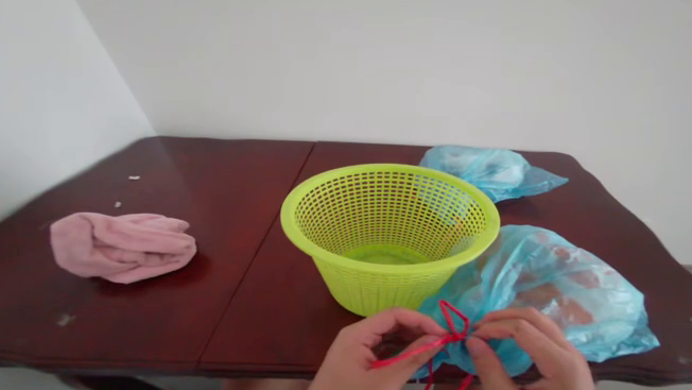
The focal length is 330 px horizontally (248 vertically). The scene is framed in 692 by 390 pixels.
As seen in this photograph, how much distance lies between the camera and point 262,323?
1.595ft

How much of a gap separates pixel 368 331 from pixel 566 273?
265 millimetres

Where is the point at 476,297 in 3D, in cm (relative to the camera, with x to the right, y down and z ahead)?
(14.0, 14.5, 32.6)

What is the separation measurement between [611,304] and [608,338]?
0.052 metres

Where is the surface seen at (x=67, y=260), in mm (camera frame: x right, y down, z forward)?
(-413, 136, 556)

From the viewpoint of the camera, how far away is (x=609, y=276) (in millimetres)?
351

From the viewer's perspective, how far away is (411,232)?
1.244ft

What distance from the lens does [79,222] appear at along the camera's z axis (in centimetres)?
56.8

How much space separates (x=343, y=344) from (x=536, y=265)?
26.3 cm

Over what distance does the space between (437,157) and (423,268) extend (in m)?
0.448

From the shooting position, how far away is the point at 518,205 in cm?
79.8

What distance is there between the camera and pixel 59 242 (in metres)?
0.566

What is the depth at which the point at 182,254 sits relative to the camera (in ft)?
1.905

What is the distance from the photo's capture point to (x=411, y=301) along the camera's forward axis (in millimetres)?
386

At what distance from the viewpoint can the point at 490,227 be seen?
0.359 meters

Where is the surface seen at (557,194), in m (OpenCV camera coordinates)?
(0.548, -0.003, 0.785)
